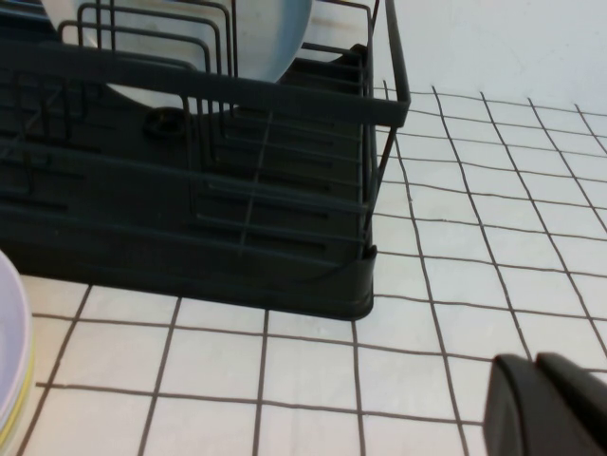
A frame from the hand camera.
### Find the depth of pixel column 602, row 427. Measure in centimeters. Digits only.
8.7

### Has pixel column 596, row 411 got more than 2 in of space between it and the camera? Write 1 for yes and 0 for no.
1

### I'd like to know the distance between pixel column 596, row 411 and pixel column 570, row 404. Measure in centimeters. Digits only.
0.4

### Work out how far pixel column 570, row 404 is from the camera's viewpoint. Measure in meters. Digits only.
0.092

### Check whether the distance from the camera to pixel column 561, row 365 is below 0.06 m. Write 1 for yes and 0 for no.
0

